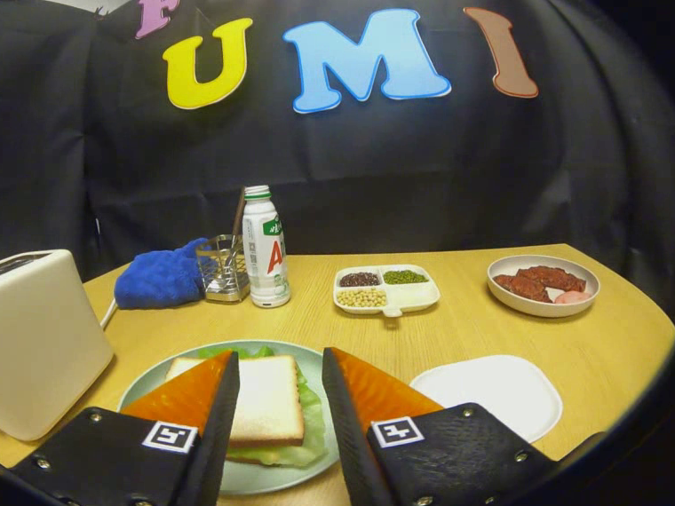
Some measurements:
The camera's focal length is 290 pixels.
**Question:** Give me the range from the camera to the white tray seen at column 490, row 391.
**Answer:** about 21.7 centimetres

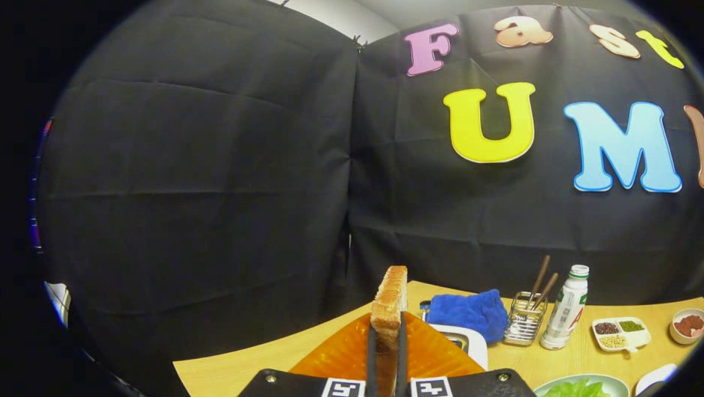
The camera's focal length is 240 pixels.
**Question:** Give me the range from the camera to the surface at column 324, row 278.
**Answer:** about 100.1 centimetres

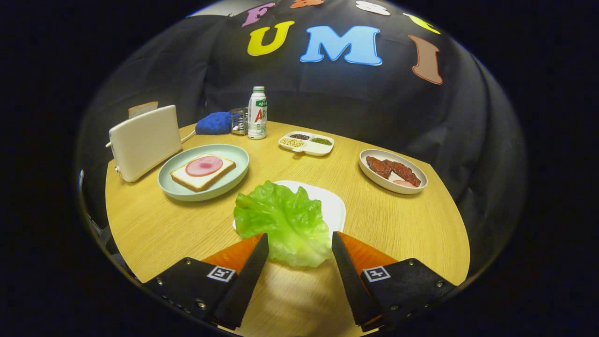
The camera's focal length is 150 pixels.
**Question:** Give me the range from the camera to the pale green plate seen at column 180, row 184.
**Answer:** about 22.6 centimetres

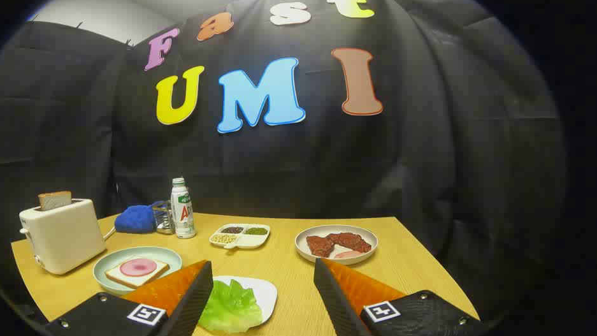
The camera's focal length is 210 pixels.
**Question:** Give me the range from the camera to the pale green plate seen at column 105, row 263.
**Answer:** about 23.9 centimetres

